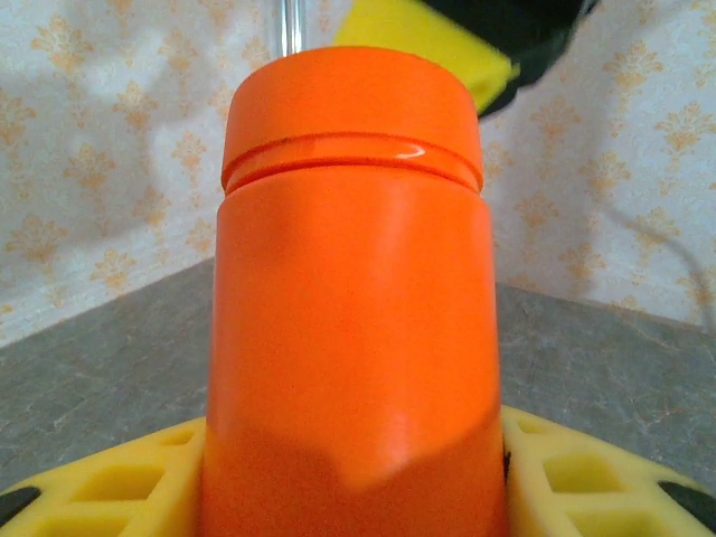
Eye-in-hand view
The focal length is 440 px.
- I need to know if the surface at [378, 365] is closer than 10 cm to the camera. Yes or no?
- Yes
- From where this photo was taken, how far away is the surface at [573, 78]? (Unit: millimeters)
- Approximately 540 mm
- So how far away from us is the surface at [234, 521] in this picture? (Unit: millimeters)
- Approximately 61 mm
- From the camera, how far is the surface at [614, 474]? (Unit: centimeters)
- Approximately 6.0 cm
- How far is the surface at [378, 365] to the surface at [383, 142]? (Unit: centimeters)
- Approximately 3.2 cm
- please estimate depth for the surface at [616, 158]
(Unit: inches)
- Approximately 21.5 in
